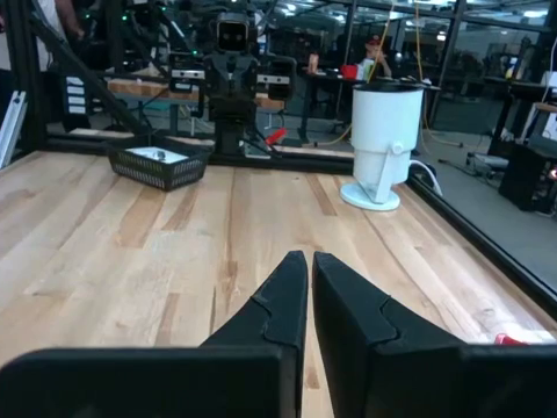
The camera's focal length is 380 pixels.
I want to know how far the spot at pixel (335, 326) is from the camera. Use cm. About 8.1 centimeters.
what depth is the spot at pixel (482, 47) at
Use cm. About 465.0 centimeters.
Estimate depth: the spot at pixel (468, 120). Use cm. About 483.8 centimeters.
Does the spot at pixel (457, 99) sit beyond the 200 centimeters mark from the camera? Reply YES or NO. YES.
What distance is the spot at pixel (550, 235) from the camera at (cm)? About 272.3 centimeters.
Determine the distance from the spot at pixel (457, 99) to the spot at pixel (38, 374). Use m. About 5.499 meters.
